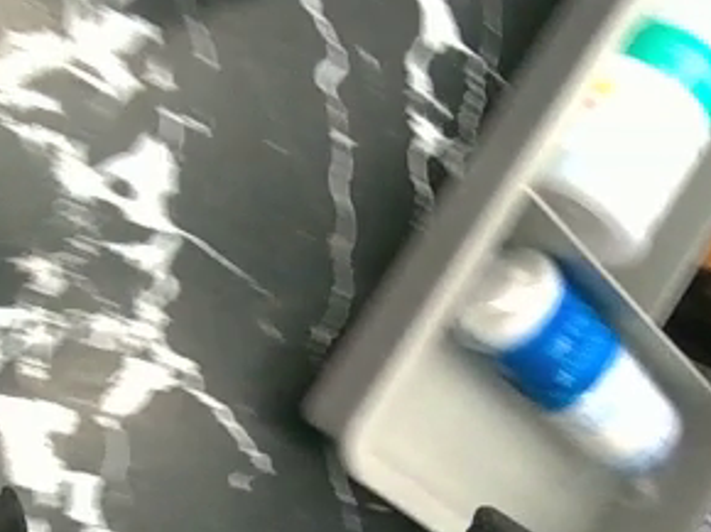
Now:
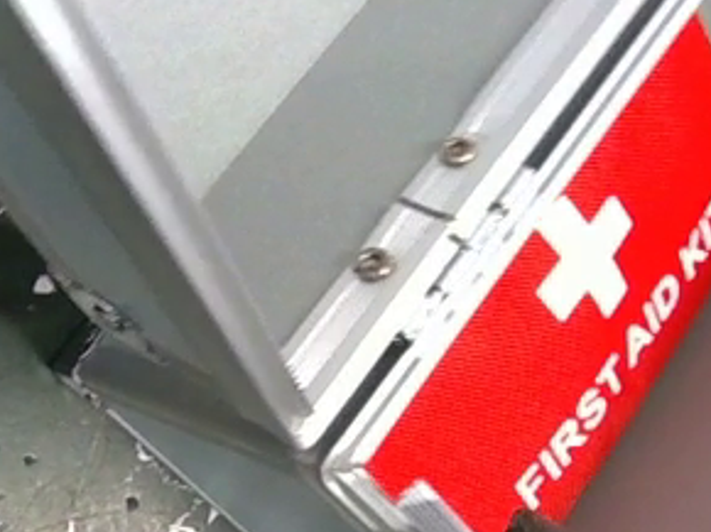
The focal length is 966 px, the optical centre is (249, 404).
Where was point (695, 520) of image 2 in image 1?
out of view
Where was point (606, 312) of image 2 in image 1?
out of view
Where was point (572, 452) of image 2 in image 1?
out of view
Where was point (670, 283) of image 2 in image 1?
out of view
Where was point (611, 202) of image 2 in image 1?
out of view
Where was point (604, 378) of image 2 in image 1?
out of view
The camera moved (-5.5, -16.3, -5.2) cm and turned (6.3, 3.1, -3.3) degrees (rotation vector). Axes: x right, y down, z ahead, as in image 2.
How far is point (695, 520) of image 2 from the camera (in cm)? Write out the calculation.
Match in image 1: out of view, so can't triangulate
Estimated depth ~ 26.4 cm
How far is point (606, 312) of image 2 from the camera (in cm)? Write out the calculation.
Match in image 1: out of view, so can't triangulate
Estimated depth ~ 26.5 cm
